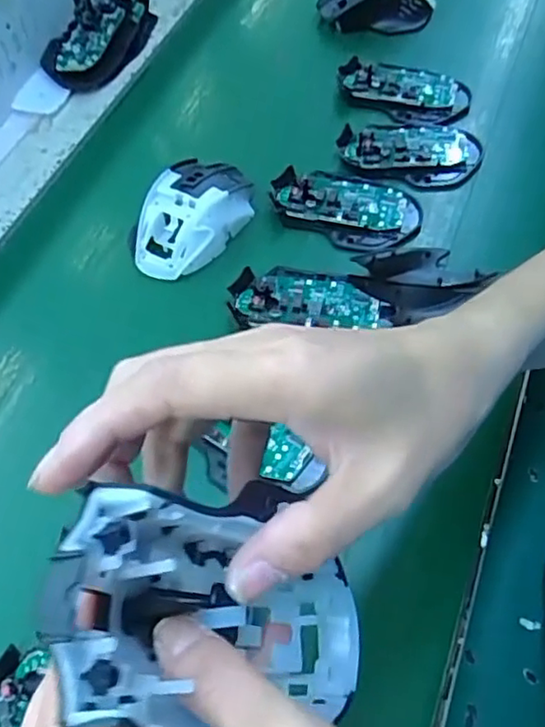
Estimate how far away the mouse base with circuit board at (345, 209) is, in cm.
49.2
